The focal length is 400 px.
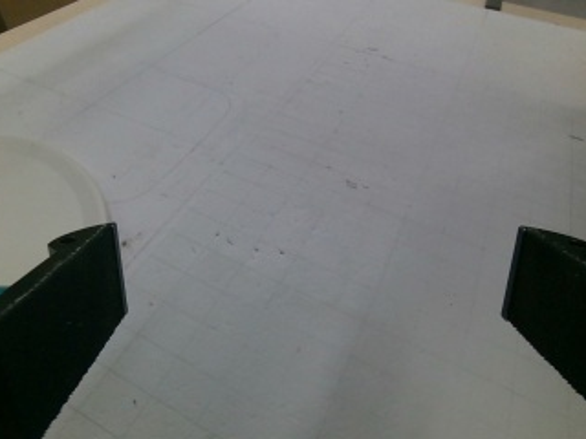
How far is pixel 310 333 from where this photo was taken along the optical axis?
0.645 ft

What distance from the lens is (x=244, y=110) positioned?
323 millimetres

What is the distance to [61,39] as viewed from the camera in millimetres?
379

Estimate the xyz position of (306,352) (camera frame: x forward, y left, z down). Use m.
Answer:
(0.190, -0.006, 0.063)

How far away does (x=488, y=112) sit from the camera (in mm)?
351

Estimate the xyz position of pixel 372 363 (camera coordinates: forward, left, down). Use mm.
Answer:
(189, -37, 68)

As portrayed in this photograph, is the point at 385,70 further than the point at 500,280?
Yes

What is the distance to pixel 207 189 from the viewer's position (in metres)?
0.257

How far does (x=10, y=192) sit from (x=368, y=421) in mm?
232

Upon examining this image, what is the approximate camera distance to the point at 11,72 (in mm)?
333

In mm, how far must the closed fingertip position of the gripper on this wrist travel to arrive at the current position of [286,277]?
106

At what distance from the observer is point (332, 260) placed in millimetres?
228

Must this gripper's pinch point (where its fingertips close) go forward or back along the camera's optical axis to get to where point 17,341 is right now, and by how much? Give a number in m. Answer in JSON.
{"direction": "back", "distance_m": 0.056}

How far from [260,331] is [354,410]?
5.5cm

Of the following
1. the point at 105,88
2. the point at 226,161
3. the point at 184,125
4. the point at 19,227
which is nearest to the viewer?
the point at 19,227

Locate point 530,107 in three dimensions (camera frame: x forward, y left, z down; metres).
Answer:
(0.363, -0.211, -0.101)

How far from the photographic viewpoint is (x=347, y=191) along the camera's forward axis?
0.881 ft

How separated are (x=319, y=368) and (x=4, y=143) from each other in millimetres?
248

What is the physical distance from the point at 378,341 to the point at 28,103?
31.3cm

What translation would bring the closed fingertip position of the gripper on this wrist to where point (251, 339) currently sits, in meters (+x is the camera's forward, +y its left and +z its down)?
(0.078, 0.024, 0.050)

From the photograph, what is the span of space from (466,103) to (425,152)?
3.66 inches

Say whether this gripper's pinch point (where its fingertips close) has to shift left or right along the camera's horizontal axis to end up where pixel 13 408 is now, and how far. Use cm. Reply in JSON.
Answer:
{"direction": "left", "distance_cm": 4.6}

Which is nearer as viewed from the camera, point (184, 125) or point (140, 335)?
point (140, 335)

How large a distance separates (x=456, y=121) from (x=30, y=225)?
32.0cm

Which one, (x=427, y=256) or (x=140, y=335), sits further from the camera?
(x=427, y=256)

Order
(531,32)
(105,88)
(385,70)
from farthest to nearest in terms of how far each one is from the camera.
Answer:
1. (531,32)
2. (385,70)
3. (105,88)

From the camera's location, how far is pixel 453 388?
0.185 meters
